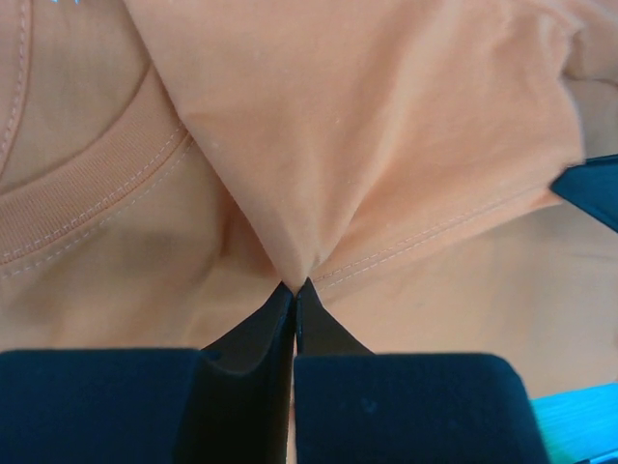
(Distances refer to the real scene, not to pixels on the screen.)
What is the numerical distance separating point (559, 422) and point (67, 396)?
1.641ft

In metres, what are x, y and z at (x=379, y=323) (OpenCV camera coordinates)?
(0.038, 0.049, 0.216)

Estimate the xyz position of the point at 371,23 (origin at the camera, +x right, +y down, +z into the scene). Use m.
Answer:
(0.023, -0.083, 0.146)

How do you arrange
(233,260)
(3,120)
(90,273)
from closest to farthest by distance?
(3,120) < (90,273) < (233,260)

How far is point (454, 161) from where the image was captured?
170mm

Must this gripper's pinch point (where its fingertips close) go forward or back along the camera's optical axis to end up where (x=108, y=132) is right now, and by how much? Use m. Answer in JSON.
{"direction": "back", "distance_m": 0.026}

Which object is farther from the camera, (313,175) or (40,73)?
(313,175)

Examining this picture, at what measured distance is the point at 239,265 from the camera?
0.537 feet

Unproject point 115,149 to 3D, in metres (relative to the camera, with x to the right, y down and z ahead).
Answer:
(-0.065, -0.029, 0.125)

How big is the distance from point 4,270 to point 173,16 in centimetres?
9.9

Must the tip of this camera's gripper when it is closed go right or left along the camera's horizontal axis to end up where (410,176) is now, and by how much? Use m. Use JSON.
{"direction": "right", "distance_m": 0.050}

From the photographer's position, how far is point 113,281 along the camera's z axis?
14.0 centimetres

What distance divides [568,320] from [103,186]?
1.184ft

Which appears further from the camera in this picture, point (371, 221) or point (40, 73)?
point (371, 221)

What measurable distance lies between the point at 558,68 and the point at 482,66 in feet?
0.139

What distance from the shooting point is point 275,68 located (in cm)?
13.7

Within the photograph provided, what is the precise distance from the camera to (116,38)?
11.8 centimetres

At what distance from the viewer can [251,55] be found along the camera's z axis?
133 mm

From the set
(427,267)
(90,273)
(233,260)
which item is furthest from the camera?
(427,267)

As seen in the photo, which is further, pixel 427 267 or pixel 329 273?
pixel 427 267

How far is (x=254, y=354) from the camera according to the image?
75 mm

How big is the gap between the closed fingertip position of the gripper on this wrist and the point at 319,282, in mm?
19

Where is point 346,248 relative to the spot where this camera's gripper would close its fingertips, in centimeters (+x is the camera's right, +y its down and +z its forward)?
(2.1, -1.3, 1.5)

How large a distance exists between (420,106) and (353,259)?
2.86 inches

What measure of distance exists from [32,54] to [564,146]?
0.207 m

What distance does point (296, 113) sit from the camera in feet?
0.473

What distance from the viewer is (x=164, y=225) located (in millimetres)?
140
